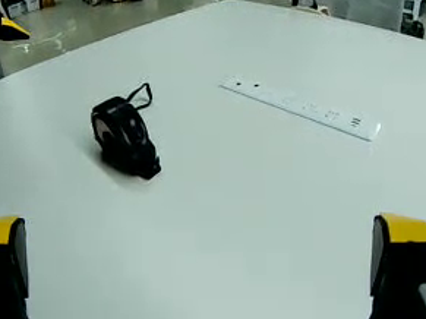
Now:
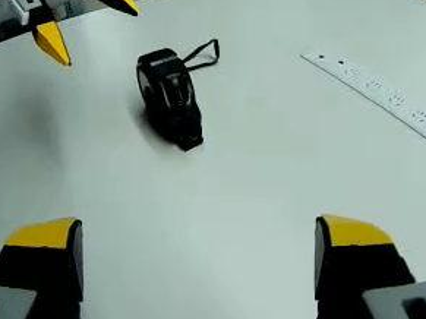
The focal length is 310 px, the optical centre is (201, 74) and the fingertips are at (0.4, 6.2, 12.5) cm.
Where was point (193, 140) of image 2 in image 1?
[153, 169]
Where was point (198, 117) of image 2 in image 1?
[153, 150]
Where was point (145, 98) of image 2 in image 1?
[102, 142]
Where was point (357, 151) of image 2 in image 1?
[286, 152]
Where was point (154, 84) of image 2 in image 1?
[113, 128]
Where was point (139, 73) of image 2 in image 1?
[96, 121]
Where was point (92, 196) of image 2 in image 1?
[67, 235]
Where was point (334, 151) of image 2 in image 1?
[267, 156]
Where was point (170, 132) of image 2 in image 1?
[131, 166]
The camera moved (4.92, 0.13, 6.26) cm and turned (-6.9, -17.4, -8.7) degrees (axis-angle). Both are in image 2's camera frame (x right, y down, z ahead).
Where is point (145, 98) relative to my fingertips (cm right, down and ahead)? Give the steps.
Same point in image 1: (102, 142)
Lens distortion: too large to triangulate
Depth ≈ 36.5 cm
Right of the camera = (x - centre x) · depth / focal length = (145 - 201) · 36.5 / 310 = -6.6 cm
Down from the camera = (y - centre y) · depth / focal length = (98 - 74) · 36.5 / 310 = 2.8 cm
From the fingertips = (right, down, depth) - fingertips = (-6.6, 2.8, 36.5) - (0.4, 6.2, 12.5) = (-7.0, -3.4, 24.0) cm
Between the fingers? no
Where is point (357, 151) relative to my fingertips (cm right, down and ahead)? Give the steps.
Same point in image 1: (286, 152)
Lens distortion: too large to triangulate
Depth ≈ 30.1 cm
Right of the camera ≈ 17.1 cm
Down from the camera ≈ 8.4 cm
From the fingertips = (right, down, depth) - fingertips = (17.1, 8.4, 30.1) - (0.4, 6.2, 12.5) = (16.7, 2.2, 17.6) cm
Between the fingers? no
